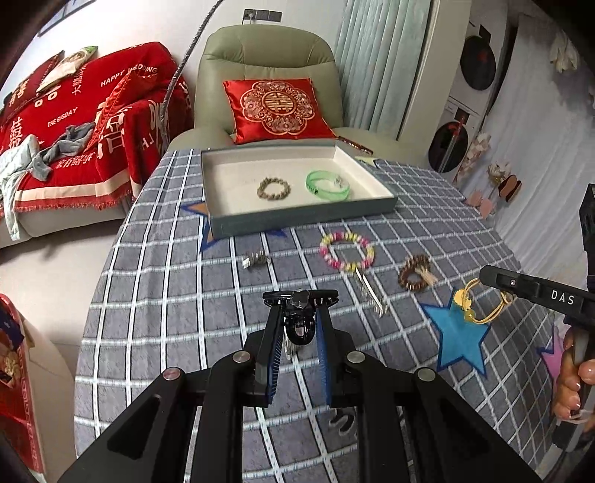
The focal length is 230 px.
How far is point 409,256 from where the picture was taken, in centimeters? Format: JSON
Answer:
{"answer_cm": 29.9}
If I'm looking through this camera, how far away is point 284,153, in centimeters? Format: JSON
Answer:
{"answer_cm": 43.2}
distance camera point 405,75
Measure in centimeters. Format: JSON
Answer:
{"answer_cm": 76.8}
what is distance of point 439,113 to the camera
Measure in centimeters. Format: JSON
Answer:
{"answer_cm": 94.0}
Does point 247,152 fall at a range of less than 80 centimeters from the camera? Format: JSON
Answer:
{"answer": true}
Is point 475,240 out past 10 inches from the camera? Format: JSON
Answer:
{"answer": true}
